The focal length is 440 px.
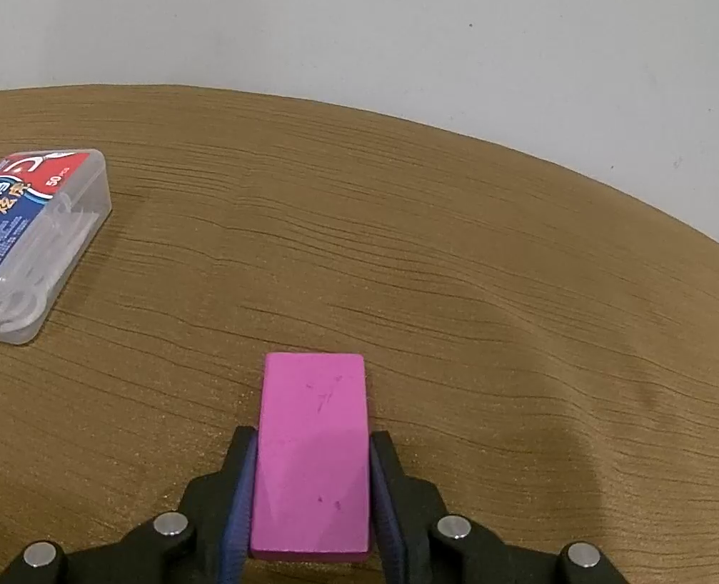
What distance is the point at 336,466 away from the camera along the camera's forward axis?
0.357ft

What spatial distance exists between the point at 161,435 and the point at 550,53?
0.38m

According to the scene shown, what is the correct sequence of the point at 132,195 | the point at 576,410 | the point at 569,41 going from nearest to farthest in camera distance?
the point at 576,410 → the point at 132,195 → the point at 569,41

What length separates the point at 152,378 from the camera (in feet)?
0.44

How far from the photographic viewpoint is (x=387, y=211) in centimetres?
22.4

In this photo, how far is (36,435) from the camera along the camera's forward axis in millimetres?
108

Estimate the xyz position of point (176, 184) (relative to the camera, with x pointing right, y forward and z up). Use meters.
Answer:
(-0.092, 0.207, 0.056)

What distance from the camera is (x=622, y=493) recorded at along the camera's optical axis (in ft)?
0.45

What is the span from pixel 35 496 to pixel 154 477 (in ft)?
0.13

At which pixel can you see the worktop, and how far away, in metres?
(531,331), 0.186 metres

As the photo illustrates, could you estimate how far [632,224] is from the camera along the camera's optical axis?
0.29 metres

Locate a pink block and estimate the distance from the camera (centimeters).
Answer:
(310, 454), 11.0 centimeters

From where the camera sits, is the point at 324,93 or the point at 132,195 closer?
the point at 132,195

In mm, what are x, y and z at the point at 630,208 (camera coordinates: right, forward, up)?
(226, 313, 72)

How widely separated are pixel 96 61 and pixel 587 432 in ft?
1.57

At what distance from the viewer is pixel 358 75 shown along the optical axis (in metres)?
0.34

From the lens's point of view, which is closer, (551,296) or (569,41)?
(551,296)

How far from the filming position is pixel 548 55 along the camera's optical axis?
0.30 m

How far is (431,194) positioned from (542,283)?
0.259 ft
